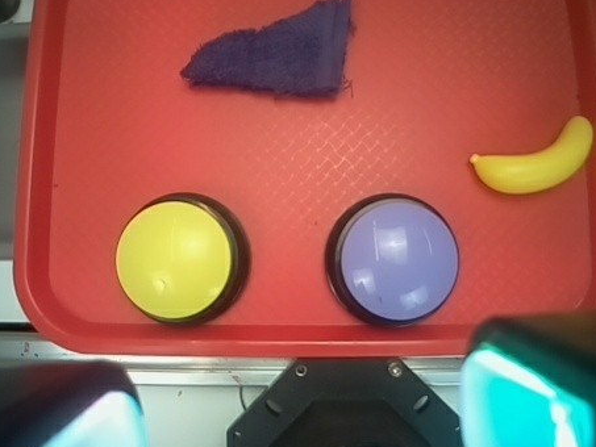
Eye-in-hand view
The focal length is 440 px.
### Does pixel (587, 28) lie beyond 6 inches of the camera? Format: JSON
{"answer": true}

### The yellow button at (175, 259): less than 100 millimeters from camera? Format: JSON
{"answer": false}

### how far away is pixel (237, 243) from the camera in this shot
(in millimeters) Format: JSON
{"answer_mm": 264}

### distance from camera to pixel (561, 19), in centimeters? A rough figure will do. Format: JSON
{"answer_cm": 30}

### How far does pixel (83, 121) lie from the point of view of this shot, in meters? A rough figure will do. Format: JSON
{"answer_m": 0.30}

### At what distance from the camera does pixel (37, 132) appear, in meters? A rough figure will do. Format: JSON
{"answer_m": 0.29}

